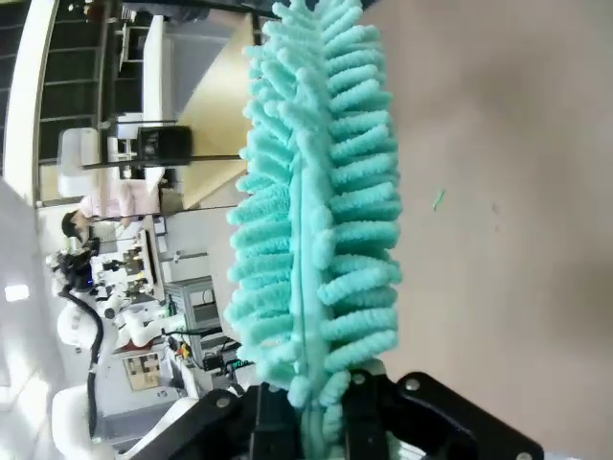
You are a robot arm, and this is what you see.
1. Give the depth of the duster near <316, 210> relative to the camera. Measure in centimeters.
12.0
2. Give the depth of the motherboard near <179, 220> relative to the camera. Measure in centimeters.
Not visible
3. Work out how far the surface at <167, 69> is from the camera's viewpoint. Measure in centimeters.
164.4
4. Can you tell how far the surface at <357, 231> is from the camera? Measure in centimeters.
12.0
